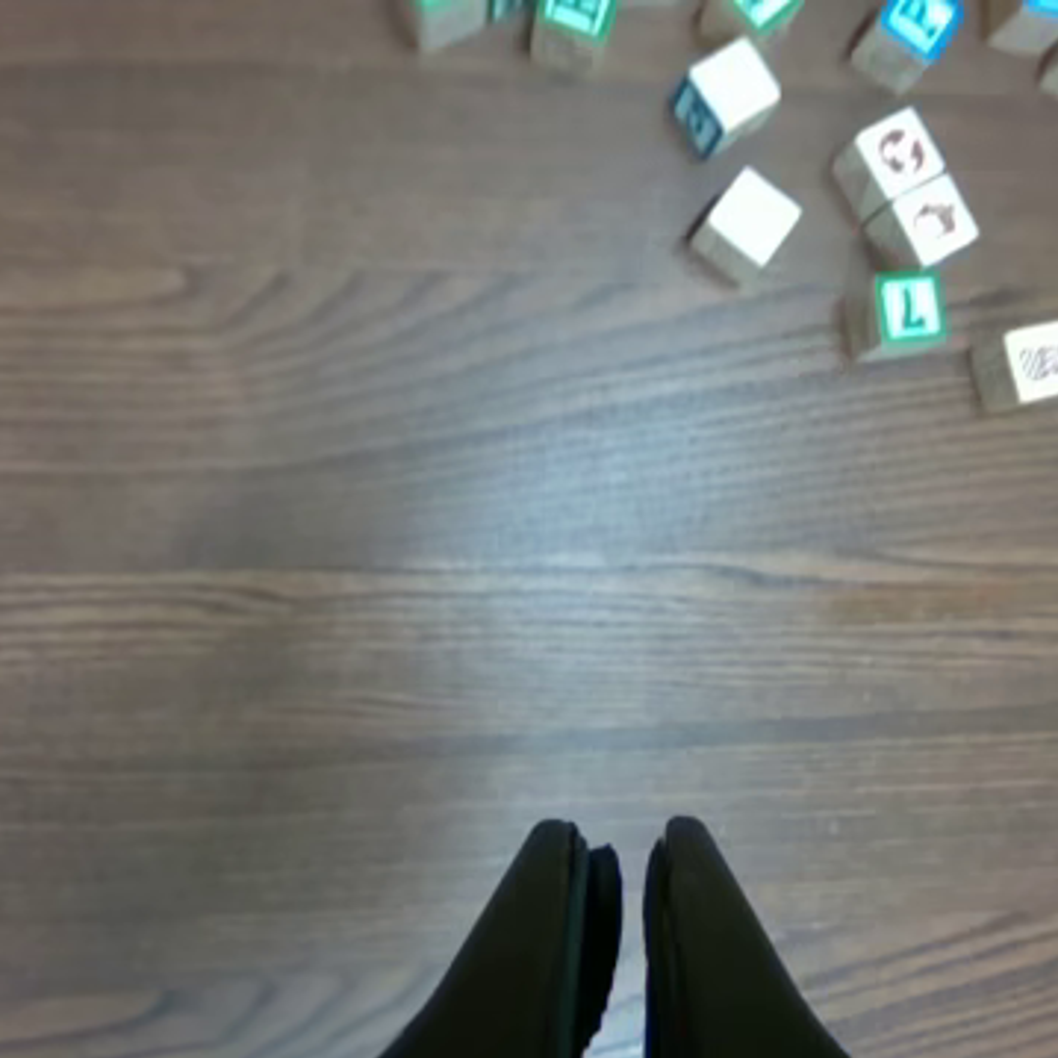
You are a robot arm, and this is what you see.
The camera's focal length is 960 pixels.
What's the actual width across the cube @ (x=726, y=98)?
A) 2.0 centimetres
B) 4.0 centimetres
B
how far the lettered block @ (x=1021, y=369) from the cube @ (x=726, y=98)
A) 8.1 centimetres
B) 3.9 centimetres
C) 16.9 centimetres
C
